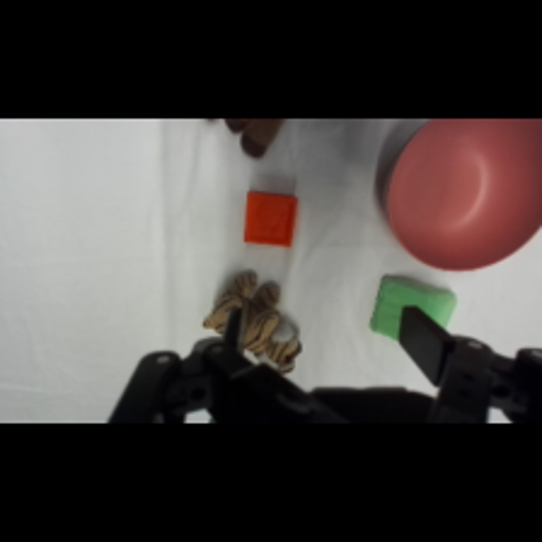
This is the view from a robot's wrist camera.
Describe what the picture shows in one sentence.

Black gripper fingers reach over a white cloth-like surface holding a pinkish-red bowl, a red square block, a green block, a brown striped toy and part of another brown object at the top edge.

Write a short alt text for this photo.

A robot gripper above a white surface with a pinkish-red bowl, a red block, a green block and a striped toy.

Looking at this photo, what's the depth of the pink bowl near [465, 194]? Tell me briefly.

From where the picture was taken, the pink bowl near [465, 194] is about 0.364 metres away.

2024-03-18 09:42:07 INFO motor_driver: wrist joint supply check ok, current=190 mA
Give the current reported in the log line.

190 mA

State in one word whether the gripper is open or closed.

Open

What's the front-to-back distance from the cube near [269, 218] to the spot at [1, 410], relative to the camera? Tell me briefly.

The depth of the spot at [1, 410] exceeds that of the cube near [269, 218] by 0.152 metres.

